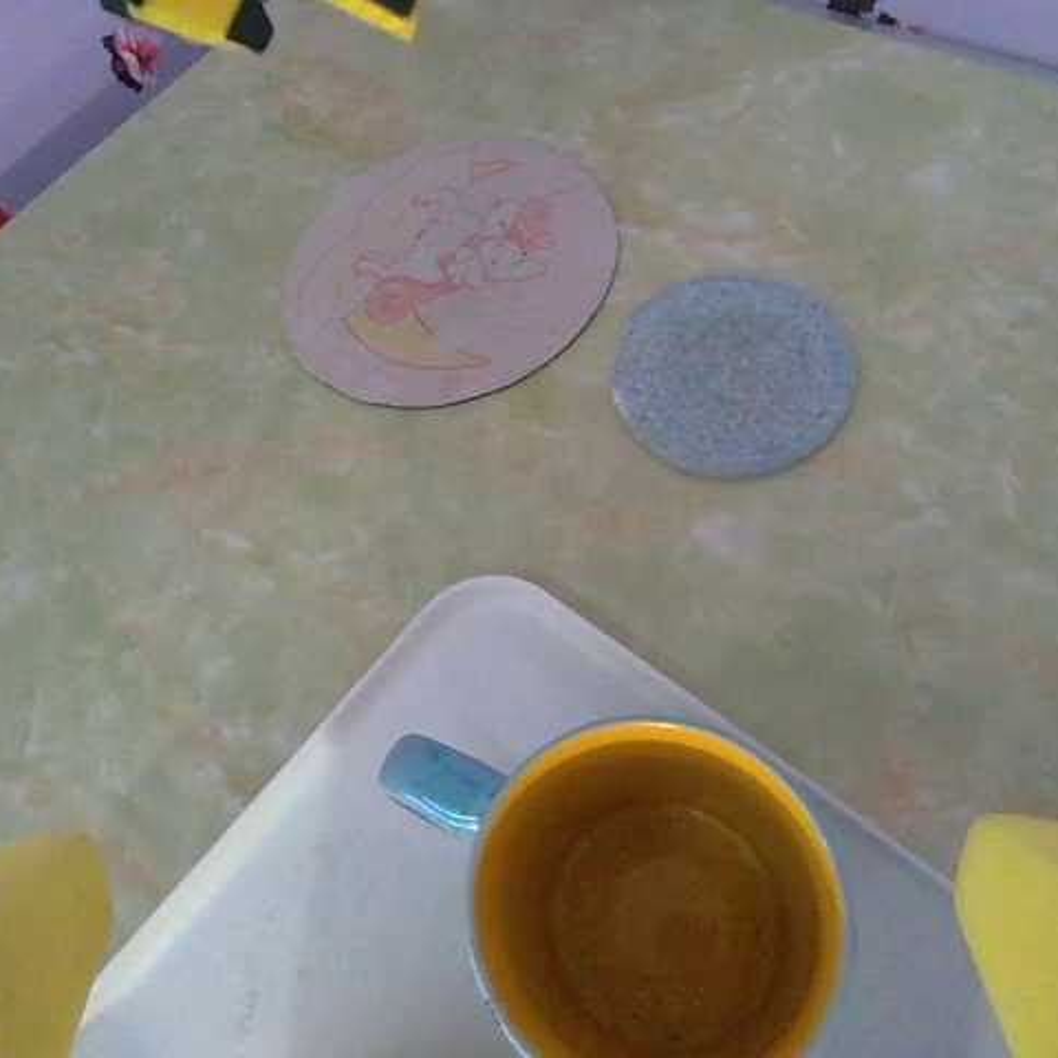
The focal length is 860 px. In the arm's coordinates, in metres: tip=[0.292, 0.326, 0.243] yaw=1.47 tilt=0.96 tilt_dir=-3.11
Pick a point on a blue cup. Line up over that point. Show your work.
Blue cup: pixel (660, 904)
Spot straight below the gripper: (651, 960)
Error right in the picture ≈ 0.004 m
Error up in the picture ≈ 0.017 m
Picture right, in the arm's axes = (cos(yaw), sin(yaw)) = (cos(1.47), sin(1.47)) = (0.101, 0.995)
Picture up, in the arm's axes = (-sin(yaw), cos(yaw)) = (-0.995, 0.101)
Move = error right · picture right + error up · picture up = 0.004 · (0.101, 0.995) + 0.017 · (-0.995, 0.101) = (-0.017, 0.006) m
Target = tip + move = (0.292, 0.326) + (-0.017, 0.006) = (0.275, 0.332) m
Distance to move = √((-0.017)² + 0.006²) = 0.018 m
Lined up to begin with (within 0.02 m)? 0.018 < 0.02, so yes
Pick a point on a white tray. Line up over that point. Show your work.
White tray: pixel (289, 880)
Spot straight below the gripper: (651, 960)
Error right in the picture ≈ -0.131 m
Error up in the picture ≈ 0.030 m
Picture right, in the arm's axes = (cos(yaw), sin(yaw)) = (cos(1.47), sin(1.47)) = (0.101, 0.995)
Picture up, in the arm's axes = (-sin(yaw), cos(yaw)) = (-0.995, 0.101)
Move = error right · picture right + error up · picture up = -0.131 · (0.101, 0.995) + 0.030 · (-0.995, 0.101) = (-0.043, -0.127) m
Target = tip + move = (0.292, 0.326) + (-0.043, -0.127) = (0.249, 0.199) m
Distance to move = √((-0.043)² + (-0.127)²) = 0.134 m
Lined up to begin with (within 0.02 m)? 0.134 ≥ 0.02, so no
